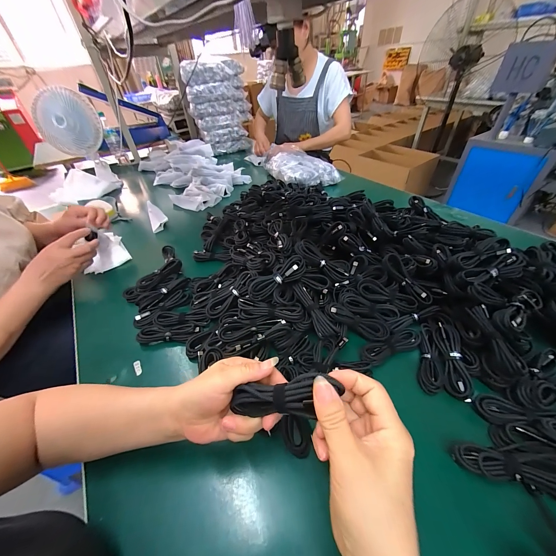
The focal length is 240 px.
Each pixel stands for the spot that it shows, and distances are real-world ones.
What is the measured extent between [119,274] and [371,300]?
25.26 inches

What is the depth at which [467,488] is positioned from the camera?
0.945ft

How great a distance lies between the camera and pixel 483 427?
0.32 metres

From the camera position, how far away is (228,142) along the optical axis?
1.23 metres

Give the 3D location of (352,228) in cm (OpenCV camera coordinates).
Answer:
(17.0, -11.4, 54.1)

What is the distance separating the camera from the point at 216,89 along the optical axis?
1.07m

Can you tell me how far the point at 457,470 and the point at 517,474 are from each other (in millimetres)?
63

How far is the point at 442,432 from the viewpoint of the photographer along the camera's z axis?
1.100ft

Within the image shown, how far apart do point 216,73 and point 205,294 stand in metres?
1.09

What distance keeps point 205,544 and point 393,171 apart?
88.82 inches

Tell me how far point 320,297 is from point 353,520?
320 millimetres

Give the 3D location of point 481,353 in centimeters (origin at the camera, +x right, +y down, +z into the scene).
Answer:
(29.9, 11.1, 34.9)

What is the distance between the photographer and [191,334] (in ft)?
1.41

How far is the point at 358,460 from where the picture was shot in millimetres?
156

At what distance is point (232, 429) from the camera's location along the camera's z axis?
225 millimetres

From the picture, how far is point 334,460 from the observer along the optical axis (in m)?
0.16

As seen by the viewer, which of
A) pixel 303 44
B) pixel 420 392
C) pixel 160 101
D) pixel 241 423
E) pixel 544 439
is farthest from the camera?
pixel 160 101

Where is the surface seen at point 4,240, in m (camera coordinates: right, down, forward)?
(-0.574, -0.078, 0.499)

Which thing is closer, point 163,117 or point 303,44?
point 303,44

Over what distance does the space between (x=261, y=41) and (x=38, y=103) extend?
78.2 cm

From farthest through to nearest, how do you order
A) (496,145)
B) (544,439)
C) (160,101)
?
(496,145) → (160,101) → (544,439)

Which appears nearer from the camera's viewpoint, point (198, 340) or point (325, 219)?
point (198, 340)
